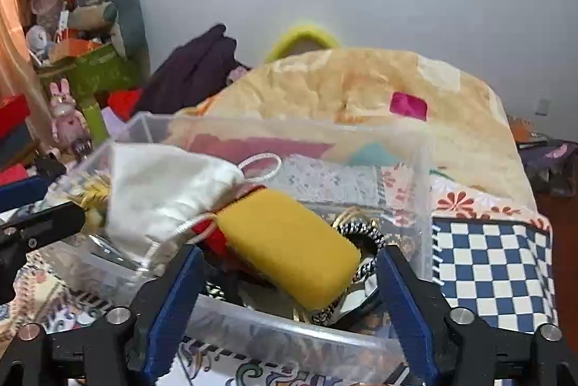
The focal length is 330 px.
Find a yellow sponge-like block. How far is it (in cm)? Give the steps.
Position in the image: (269, 230)
Edge pixels: (236, 202), (345, 289)
Span in the image = √((345 - 236)² + (289 - 202)²) = 139 px
Actual span ≈ 6.5 cm
Depth = focal length × actual span / span in the image = 330 × 6.5 / 139 = 15.4 cm
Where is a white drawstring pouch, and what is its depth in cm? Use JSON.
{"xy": [163, 189], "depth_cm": 17.7}
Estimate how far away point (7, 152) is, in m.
0.823
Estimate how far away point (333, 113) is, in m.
0.690
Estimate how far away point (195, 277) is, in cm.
10.3
